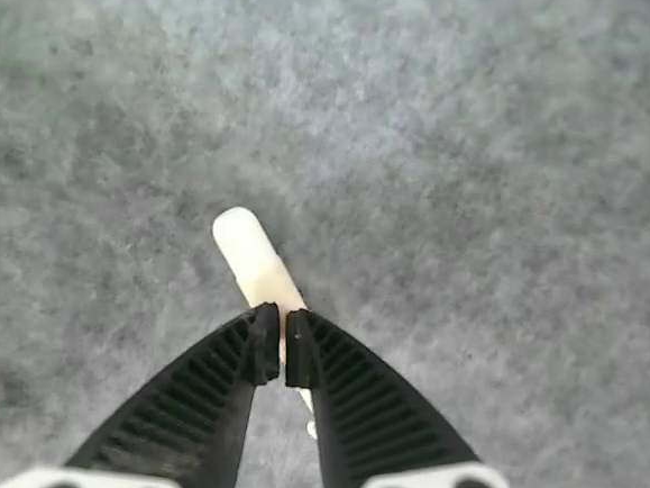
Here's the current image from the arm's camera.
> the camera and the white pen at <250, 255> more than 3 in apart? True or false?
True
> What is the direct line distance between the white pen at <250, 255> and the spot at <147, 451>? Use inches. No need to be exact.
2 in
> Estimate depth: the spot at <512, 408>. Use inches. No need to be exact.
6 in
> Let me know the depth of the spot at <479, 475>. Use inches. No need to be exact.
3 in
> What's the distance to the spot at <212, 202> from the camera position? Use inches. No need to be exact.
5 in
